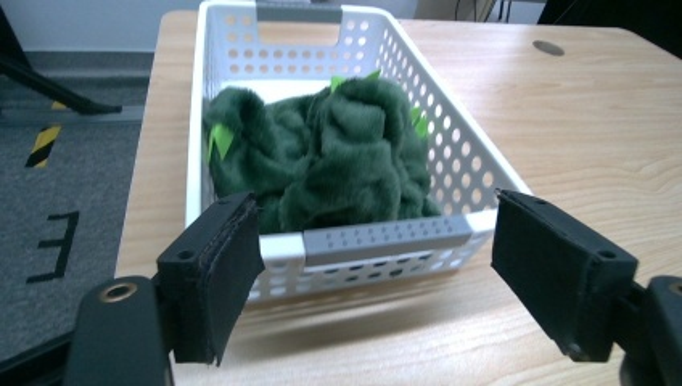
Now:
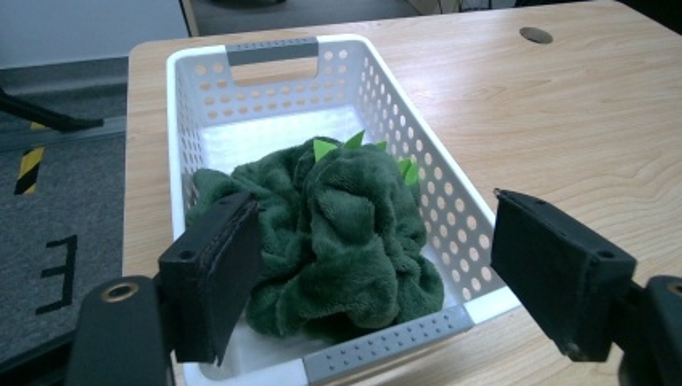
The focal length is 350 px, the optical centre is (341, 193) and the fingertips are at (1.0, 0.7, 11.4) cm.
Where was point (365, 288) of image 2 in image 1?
[370, 185]
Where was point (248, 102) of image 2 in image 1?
[269, 60]
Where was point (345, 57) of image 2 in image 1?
[365, 28]
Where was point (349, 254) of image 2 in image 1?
[357, 150]
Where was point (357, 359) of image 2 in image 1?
[356, 242]
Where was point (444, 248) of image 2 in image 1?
[448, 199]
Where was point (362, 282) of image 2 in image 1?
[368, 177]
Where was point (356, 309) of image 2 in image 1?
[359, 206]
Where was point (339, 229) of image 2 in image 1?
[350, 131]
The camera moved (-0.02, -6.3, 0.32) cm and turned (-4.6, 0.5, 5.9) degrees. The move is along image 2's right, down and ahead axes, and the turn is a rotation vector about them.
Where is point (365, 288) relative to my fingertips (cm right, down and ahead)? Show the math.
Same point in image 1: (370, 185)
Lens distortion: small
Corrected for the turn = (370, 185) rotated by (4.6, -0.5, -5.9) degrees = (365, 154)
Disparity in y = 154 - 288 = -134 px
Pixels from centre = 154 - 193 = -39 px
Depth = (focal length * move down - pixels from centre * move ahead) / disparity = (350 * (-6.3) - (-39) * 0.32) / (-134) = (-2205 - (-12.48)) / (-134) = -2192.52 / (-134) = 16.4 cm
Right of the camera = (x - centre x) * depth / focal length = (365 - 341) * 16.4 / 350 = 1.1 cm
Down from the camera = (y - centre y) * depth / focal length = (288 - 193) * 16.4 / 350 = 4.5 cm
From the fingertips = (right, down, depth) - fingertips = (1.1, 4.5, 16.4) - (1.0, 0.7, 11.4) = (0.1, 3.8, 5.0) cm
Between the fingers? no
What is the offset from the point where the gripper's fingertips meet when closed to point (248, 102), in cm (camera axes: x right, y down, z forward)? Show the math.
Same point in image 1: (269, 60)
Lens distortion: small
Corrected for the turn = (269, 60) rotated by (4.6, -0.5, -5.9) degrees = (248, 35)
Disparity in y = 35 - 102 = -67 px
Pixels from centre = 35 - 193 = -158 px
Depth = (focal length * move down - pixels from centre * move ahead) / disparity = (350 * (-6.3) - (-158) * 0.32) / (-67) = (-2205 - (-50.56)) / (-67) = -2154.44 / (-67) = 32.2 cm
Right of the camera = (x - centre x) * depth / focal length = (248 - 341) * 32.2 / 350 = -8.6 cm
Down from the camera = (y - centre y) * depth / focal length = (102 - 193) * 32.2 / 350 = -8.4 cm
From the fingertips = (right, down, depth) - fingertips = (-8.6, -8.4, 32.2) - (1.0, 0.7, 11.4) = (-9.6, -9.1, 20.8) cm
Between the fingers? no
